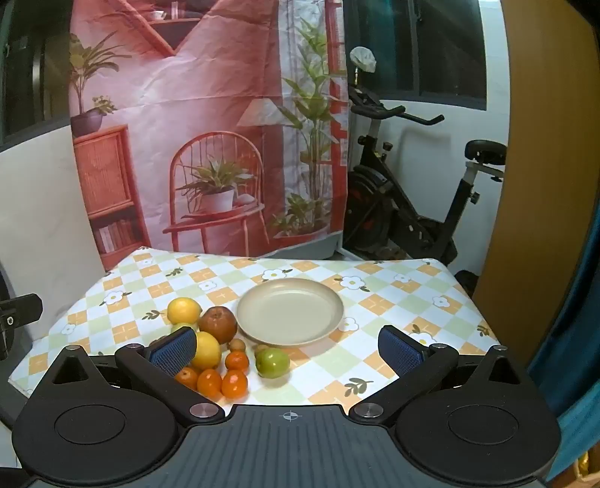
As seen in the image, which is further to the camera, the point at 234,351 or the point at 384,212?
the point at 384,212

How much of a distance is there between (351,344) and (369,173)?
3.892ft

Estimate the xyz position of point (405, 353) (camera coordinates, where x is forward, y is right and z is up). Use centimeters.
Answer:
(9.9, 4.6, -3.5)

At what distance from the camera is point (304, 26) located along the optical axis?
0.94 metres

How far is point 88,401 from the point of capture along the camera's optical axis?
0.05 metres

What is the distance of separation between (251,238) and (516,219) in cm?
107.0

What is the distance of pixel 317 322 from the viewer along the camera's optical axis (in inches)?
19.42

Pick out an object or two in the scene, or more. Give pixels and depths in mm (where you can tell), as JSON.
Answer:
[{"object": "empty beige plate", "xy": [290, 311], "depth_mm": 524}, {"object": "red-brown apple", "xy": [218, 323], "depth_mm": 435}, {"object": "tablecloth", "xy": [394, 296], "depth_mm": 554}, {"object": "green apple", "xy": [273, 362], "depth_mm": 375}, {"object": "yellow lemon", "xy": [183, 310], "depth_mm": 471}, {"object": "wooden panel", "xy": [543, 187]}]

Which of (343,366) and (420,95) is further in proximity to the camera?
(420,95)

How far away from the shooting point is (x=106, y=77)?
64.8 cm

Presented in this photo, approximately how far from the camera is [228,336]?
1.447ft

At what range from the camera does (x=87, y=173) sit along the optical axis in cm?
75.6

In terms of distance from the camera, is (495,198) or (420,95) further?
(420,95)

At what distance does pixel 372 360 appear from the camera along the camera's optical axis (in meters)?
0.41

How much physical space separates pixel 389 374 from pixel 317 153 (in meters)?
1.14

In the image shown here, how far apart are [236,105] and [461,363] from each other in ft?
3.75

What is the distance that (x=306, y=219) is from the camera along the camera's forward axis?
1.41m

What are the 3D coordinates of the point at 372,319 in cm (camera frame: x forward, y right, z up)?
(49.8, 15.9, -10.6)
